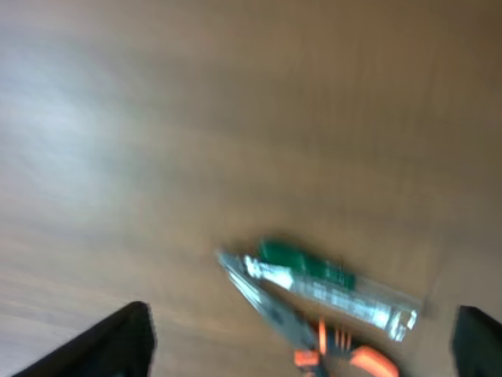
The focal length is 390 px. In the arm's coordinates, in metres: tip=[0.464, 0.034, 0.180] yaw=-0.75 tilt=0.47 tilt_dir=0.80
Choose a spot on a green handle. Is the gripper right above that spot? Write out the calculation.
Green handle: at (279, 253)
Going straight down, the gripper lands at: (300, 237)
Error right in the picture ≈ -0.015 m
Error up in the picture ≈ -0.011 m
Picture right, in the arm's axes = (cos(yaw), sin(yaw)) = (cos(-0.75), sin(-0.75)) = (0.732, -0.682)
Picture up, in the arm's axes = (-sin(yaw), cos(yaw)) = (0.682, 0.732)
Move = error right * picture right + error up * picture up = -0.015 * (0.732, -0.682) + (-0.011) * (0.682, 0.732) = (-0.018, 0.002) m
Target = tip + move = (0.464, 0.034) + (-0.018, 0.002) = (0.446, 0.036) m
Length of the move = sqrt((-0.018)^2 + 0.002^2) = 0.018 m
Lined up (within 0.02 m)? 0.018 < 0.02, so yes
